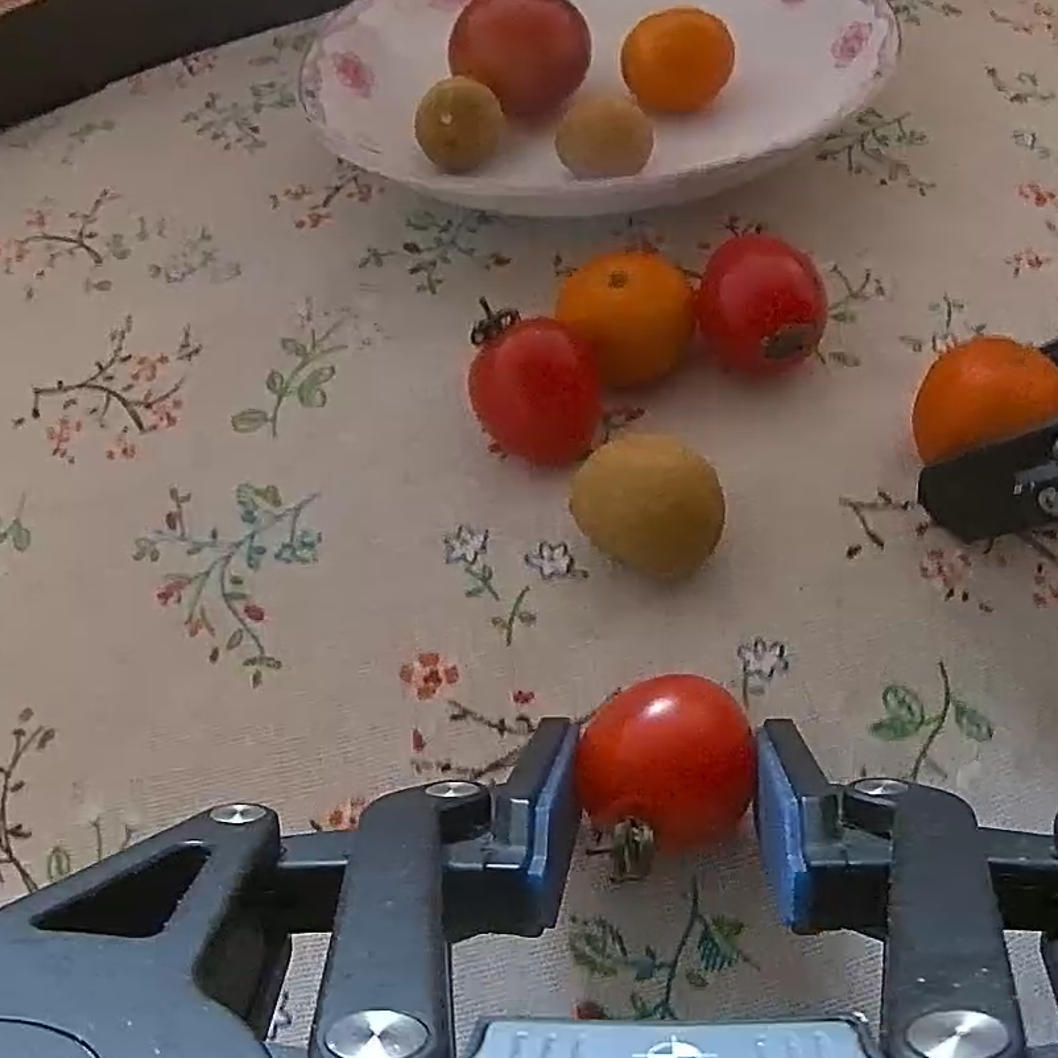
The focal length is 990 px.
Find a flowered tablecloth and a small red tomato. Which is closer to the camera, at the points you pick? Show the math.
Flowered tablecloth: pixel (17, 446), depth ≈ 21.9 cm
Small red tomato: pixel (662, 757), depth ≈ 13.6 cm
Depths: 13.6 < 21.9
Closer: small red tomato
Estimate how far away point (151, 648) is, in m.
0.18
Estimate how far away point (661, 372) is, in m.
0.22
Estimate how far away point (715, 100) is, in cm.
28.3
